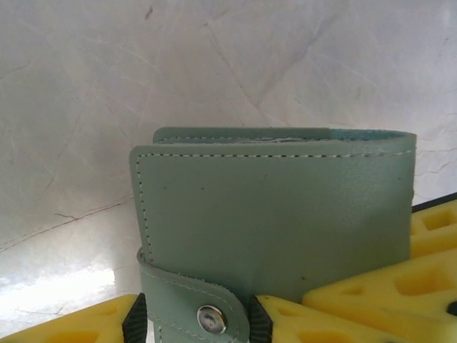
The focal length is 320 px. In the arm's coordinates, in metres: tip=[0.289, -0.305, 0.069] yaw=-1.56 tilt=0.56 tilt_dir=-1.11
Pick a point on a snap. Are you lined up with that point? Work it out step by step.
Snap: at (211, 319)
Spot straight below the gripper: (197, 311)
Gap right in the image ≈ 0.002 m
Gap up in the image ≈ -0.001 m
Image right, in the arm's axes = (cos(yaw), sin(yaw)) = (cos(-1.56), sin(-1.56)) = (0.011, -1.000)
Image up, in the arm's axes = (-sin(yaw), cos(yaw)) = (1.000, 0.011)
Move = gap right × image right + gap up × image up = 0.002 × (0.011, -1.000) + (-0.001) × (1.000, 0.011) = (-0.001, -0.002) m
New position = tip + move = (0.289, -0.305) + (-0.001, -0.002) = (0.288, -0.307) m
Distance to move = √((-0.001)² + (-0.002)²) = 0.002 m
Lined up (within 0.02 m)? 0.002 < 0.02, so yes
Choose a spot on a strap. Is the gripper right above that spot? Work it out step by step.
Strap: at (183, 291)
Spot straight below the gripper: (197, 311)
Gap right in the image ≈ -0.002 m
Gap up in the image ≈ 0.005 m
Image right, in the arm's axes = (cos(yaw), sin(yaw)) = (cos(-1.56), sin(-1.56)) = (0.011, -1.000)
Image up, in the arm's axes = (-sin(yaw), cos(yaw)) = (1.000, 0.011)
Move = gap right × image right + gap up × image up = -0.002 × (0.011, -1.000) + 0.005 × (1.000, 0.011) = (0.005, 0.002) m
New position = tip + move = (0.289, -0.305) + (0.005, 0.002) = (0.294, -0.303) m
Distance to move = √(0.005² + 0.002²) = 0.005 m
Lined up (within 0.02 m)? 0.005 < 0.02, so yes
